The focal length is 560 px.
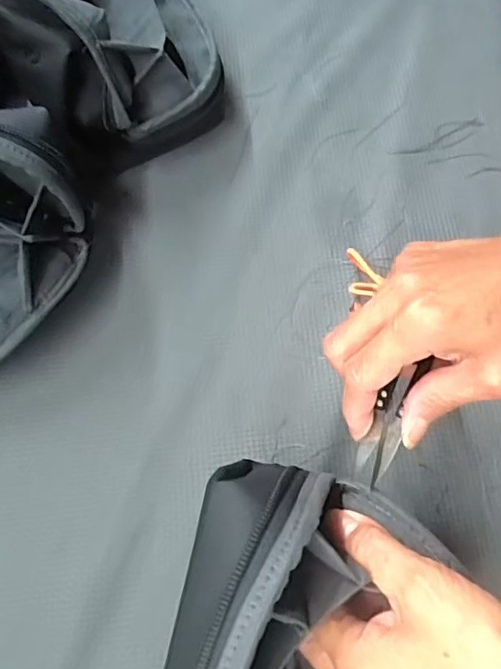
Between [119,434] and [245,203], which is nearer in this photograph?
[119,434]

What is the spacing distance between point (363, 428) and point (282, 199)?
0.197 metres

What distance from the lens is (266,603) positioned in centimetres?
20.2

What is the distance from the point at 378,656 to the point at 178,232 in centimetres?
26.8

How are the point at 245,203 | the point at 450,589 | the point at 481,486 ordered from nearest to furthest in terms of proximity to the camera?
the point at 450,589
the point at 481,486
the point at 245,203

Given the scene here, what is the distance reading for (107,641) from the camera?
12.88 inches

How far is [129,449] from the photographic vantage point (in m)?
0.357

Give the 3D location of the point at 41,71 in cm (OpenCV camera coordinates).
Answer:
(-12.7, -16.0, 33.3)

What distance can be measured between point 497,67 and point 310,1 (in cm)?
16.8

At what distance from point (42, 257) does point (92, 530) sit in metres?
0.164

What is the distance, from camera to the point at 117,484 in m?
0.353

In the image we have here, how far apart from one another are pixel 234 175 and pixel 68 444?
0.705 feet

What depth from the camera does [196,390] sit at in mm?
362

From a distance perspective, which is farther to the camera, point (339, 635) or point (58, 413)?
point (58, 413)

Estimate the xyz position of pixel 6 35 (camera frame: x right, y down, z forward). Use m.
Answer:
(-0.146, -0.179, 0.327)

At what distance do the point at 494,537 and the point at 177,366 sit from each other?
8.58 inches

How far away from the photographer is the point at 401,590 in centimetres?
21.8

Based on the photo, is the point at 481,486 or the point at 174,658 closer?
the point at 174,658

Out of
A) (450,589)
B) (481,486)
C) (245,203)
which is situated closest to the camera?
(450,589)

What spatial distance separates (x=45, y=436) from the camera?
0.360m

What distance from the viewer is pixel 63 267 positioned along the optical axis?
1.109ft

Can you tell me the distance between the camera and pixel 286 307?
374 mm

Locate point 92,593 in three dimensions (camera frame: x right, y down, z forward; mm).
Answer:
(-90, 146, 336)
